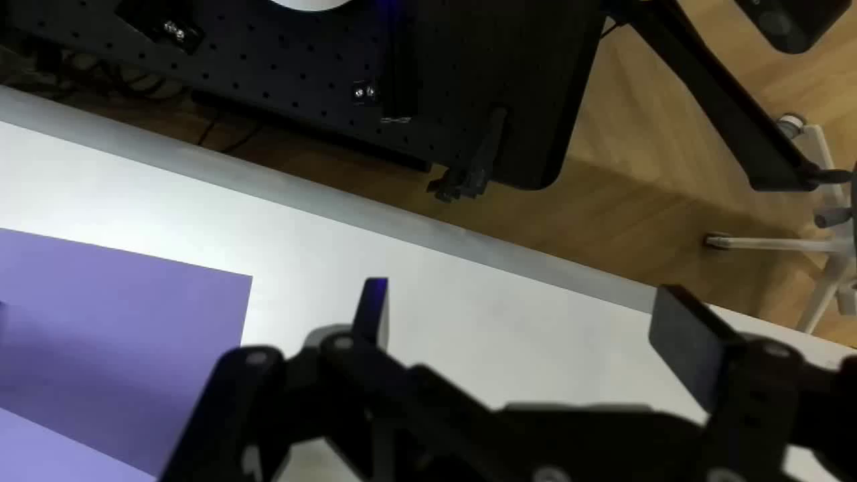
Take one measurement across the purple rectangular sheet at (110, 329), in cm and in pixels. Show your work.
Real size ~ 22.0 cm
Endpoints: (87, 446), (126, 252)
Size in the image = sqrt((126 - 87)**2 + (446 - 252)**2) = 198 px
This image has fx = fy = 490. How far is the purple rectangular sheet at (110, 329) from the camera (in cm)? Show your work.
Depth = focal length * real size / size in the image = 490 * 22.0 / 198 = 54.4 cm
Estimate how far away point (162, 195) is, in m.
0.526
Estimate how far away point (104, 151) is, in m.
0.514
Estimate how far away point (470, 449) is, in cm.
7.6
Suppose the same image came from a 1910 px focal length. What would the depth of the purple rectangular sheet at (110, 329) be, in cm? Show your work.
Depth = focal length * real size / size in the image = 1910 * 22.0 / 198 = 212.2 cm
